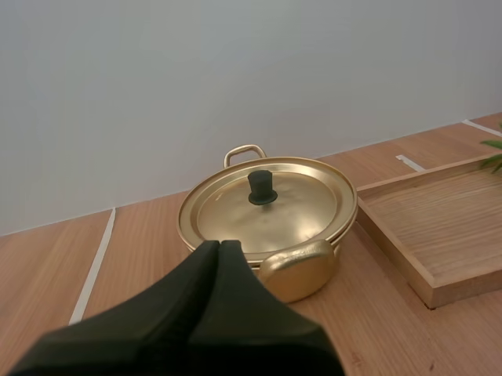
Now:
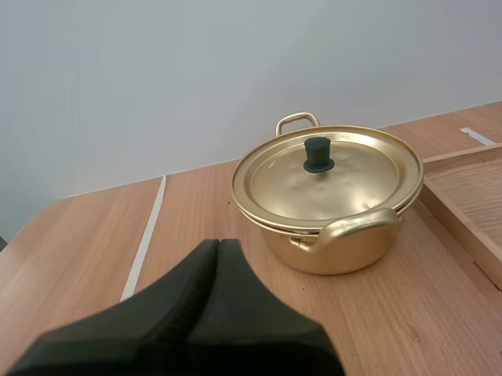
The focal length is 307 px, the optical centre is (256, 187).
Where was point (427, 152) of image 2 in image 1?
[367, 179]
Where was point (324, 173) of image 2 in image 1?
[268, 205]
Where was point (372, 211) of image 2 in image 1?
[308, 243]
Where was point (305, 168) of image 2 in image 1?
[250, 201]
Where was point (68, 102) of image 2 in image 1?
[6, 135]
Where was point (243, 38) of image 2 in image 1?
[191, 73]
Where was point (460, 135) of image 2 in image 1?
[395, 162]
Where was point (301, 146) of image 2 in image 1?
[246, 179]
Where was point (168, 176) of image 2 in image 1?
[118, 209]
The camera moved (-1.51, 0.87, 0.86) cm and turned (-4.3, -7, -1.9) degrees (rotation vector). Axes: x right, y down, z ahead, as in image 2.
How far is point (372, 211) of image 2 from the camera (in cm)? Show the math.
Same point in image 1: (308, 243)
Lens distortion: small
Corrected for the turn = (308, 243) rotated by (4.3, 7, 1.9) degrees = (345, 223)
Parallax in x = 345 − 372 = -27 px
Pixels from centre = 345 − 256 = 89 px
Depth = (focal length × move right − pixels from centre × move ahead) ÷ parallax = (307 × (-1.51) − 89 × 0.86) ÷ (-27) = (-463.57 − 76.54) ÷ (-27) = -540.11 ÷ (-27) = 20.0 cm
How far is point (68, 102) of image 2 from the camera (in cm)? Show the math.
Same point in image 1: (6, 135)
Lens distortion: small
Corrected for the turn = (6, 135) rotated by (4.3, 7, 1.9) degrees = (62, 109)
Parallax in y = 109 − 102 = 7 px, too small to triangulate
Depth by eye ≈ 43.4 cm
